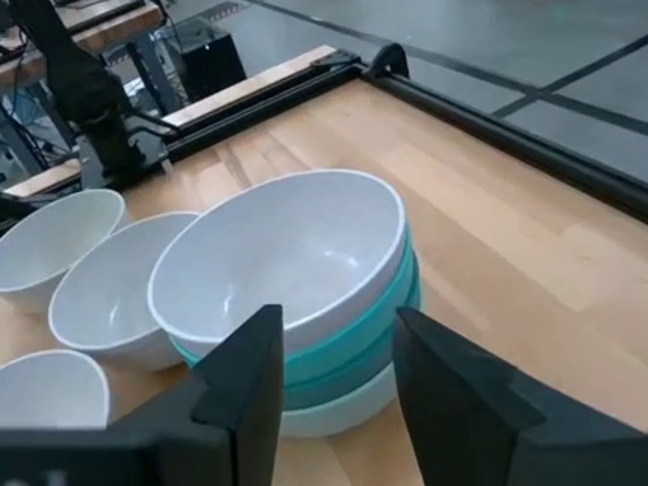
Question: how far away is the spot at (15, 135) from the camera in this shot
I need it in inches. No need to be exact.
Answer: Approximately 84 in

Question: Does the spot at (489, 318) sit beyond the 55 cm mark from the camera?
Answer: Nope

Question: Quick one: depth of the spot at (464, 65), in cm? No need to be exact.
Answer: Approximately 289 cm

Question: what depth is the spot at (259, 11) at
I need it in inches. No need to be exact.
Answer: Approximately 186 in

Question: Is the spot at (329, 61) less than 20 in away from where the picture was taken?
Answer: Nope

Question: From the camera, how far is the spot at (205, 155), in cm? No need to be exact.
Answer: Approximately 70 cm

